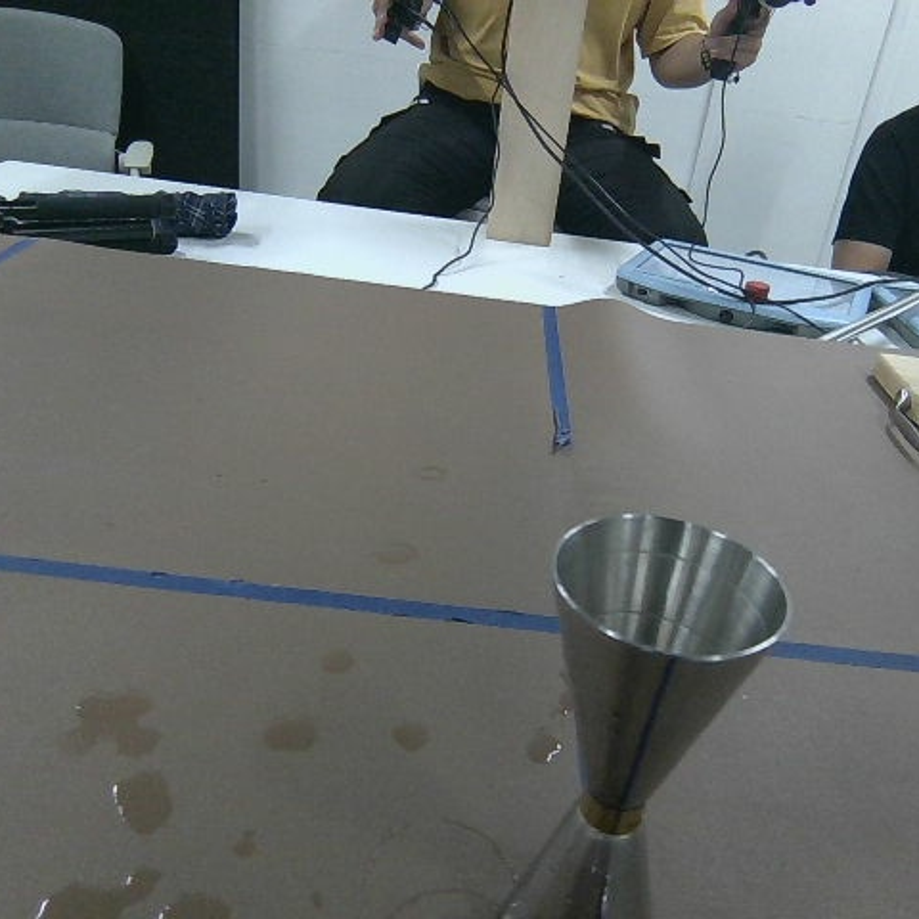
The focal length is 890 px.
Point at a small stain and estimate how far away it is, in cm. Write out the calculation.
Position in the image: (291, 736)
Edge pixels: (265, 735), (316, 735)
Apparent size = 316 - 265 = 51 px
Real size ≈ 1.6 cm
Depth = focal length × real size / apparent size = 890 × 1.6 / 51 = 27.9 cm
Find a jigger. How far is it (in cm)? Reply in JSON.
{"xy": [671, 611], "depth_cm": 19.5}
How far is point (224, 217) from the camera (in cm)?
109.2
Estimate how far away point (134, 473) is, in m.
0.408
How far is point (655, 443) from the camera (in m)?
0.506
